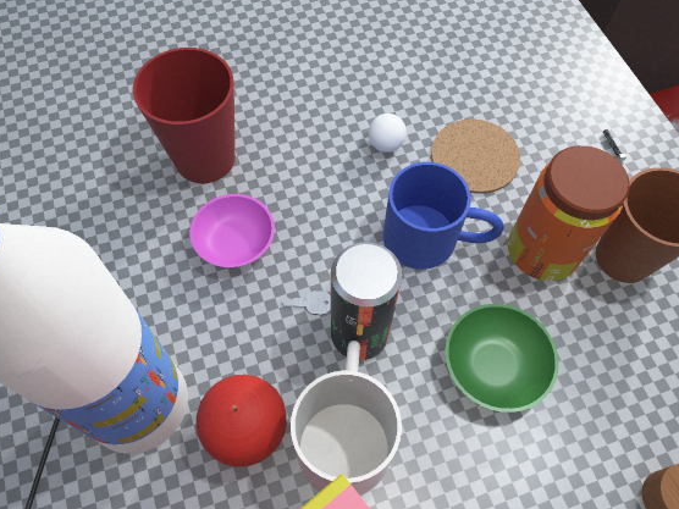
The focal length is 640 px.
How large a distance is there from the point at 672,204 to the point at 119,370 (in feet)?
1.613

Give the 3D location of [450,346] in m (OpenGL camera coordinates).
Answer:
(0.097, -0.080, -0.560)

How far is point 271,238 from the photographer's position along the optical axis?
60.9cm

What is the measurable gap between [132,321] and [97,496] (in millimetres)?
206

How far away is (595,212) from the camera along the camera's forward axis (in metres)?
0.504

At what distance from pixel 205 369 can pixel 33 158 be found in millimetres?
306

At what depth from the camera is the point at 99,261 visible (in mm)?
361

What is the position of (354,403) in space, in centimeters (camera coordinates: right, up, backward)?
(1.3, -12.8, -54.8)

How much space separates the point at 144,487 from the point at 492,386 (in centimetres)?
30.8

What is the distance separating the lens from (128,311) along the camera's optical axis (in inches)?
15.76

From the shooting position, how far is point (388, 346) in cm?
58.5

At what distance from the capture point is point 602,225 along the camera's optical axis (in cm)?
52.0

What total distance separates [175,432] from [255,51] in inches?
17.33

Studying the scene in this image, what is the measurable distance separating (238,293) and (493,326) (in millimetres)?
239

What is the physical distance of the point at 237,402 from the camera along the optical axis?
492 millimetres

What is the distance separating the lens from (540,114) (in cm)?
71.0

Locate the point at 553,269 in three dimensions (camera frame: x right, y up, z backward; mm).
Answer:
(196, -13, -587)

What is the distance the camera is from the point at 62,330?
0.332 m
